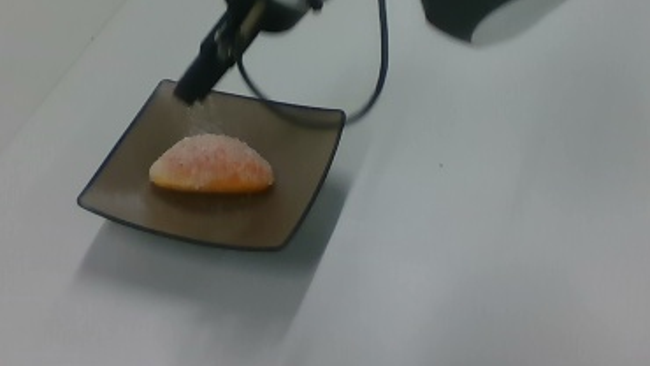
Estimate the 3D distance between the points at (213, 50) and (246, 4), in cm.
4.6
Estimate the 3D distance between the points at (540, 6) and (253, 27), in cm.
22.9
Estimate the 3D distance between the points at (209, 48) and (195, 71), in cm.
2.7
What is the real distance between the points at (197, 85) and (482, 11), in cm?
26.0
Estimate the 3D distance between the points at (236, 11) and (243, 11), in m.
0.007
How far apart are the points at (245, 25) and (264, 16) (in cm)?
2.2
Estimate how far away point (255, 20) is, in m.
0.86
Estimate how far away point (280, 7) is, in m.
0.84
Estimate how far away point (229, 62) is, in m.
0.86
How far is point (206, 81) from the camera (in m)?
0.88
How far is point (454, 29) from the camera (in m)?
0.77
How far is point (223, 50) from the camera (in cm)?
86.8
